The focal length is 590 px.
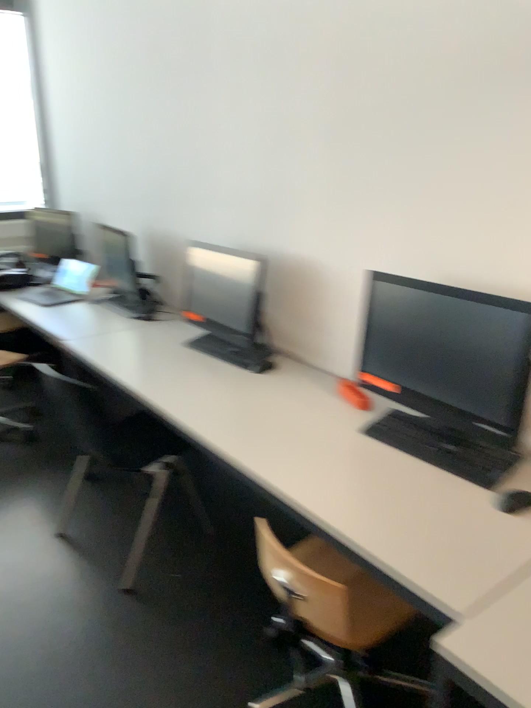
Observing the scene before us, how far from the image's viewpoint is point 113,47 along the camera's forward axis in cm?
375

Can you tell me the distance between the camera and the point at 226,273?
2.67m

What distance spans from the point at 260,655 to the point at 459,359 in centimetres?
116

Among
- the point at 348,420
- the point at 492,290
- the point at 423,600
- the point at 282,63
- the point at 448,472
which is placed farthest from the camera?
the point at 282,63

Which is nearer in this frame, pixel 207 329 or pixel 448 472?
pixel 448 472

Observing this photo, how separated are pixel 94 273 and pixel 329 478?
8.86 ft

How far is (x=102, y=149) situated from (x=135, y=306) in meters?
1.48

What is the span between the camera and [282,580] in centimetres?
164

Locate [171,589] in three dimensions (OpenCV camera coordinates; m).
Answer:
(-0.35, 0.92, 2.23)

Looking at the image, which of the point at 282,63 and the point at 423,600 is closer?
the point at 423,600

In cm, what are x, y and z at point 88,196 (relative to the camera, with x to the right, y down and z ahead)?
(-140, -119, 468)

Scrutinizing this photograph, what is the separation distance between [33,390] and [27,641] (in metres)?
2.35

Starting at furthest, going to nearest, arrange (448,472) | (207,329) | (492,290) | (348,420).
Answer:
(207,329), (348,420), (492,290), (448,472)

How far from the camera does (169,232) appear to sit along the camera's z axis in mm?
3561

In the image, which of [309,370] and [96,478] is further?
[96,478]

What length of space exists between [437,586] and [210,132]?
2446 mm

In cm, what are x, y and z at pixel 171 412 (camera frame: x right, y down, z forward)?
(-34, 24, 213)

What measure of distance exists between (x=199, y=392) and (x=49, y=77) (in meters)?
3.98

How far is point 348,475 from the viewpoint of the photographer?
1638 mm

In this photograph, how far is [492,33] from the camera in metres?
1.64

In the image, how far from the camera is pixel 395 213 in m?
2.06

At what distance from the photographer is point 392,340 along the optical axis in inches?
78.8

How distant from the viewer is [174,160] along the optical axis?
3.35 metres
